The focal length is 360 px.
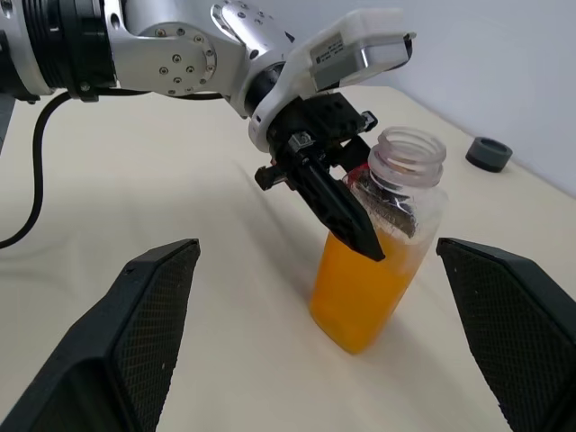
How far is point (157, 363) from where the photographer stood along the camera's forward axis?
0.073m

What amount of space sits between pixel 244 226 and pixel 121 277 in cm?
27.4

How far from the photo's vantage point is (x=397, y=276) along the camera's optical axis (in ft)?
0.716

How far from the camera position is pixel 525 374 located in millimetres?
68

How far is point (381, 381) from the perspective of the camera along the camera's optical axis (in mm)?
243

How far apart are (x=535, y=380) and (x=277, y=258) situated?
10.19 inches

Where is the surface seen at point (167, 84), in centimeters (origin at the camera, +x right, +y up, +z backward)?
(-7.5, 8.6, -23.0)

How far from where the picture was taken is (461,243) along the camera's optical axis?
0.093 metres

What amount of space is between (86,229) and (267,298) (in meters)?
0.167

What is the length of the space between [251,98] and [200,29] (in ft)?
0.171

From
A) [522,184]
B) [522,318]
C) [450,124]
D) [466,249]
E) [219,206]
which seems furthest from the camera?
[450,124]

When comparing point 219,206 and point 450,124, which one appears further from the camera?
point 450,124

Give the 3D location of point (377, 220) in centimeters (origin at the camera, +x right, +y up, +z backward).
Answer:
(5.5, -0.2, -20.5)

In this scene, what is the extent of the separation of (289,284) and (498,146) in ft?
1.657

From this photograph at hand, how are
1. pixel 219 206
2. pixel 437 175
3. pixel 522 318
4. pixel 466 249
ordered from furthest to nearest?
1. pixel 219 206
2. pixel 437 175
3. pixel 466 249
4. pixel 522 318

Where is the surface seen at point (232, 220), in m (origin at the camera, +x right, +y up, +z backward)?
(-0.050, -0.004, -0.350)

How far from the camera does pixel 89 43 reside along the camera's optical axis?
0.199 metres

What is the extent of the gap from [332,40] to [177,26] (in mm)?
95

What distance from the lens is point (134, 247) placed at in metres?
0.300

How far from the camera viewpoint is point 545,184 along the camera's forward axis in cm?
56.5

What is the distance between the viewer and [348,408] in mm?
225

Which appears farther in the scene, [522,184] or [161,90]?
[522,184]
